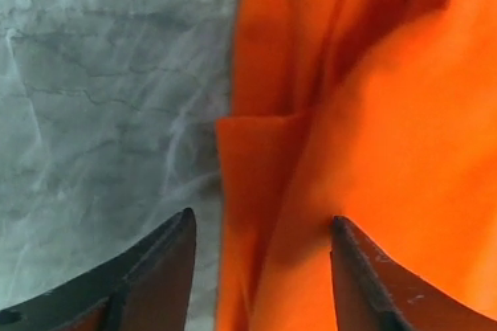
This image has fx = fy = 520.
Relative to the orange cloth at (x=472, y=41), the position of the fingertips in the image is lower.
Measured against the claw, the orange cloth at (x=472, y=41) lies right.
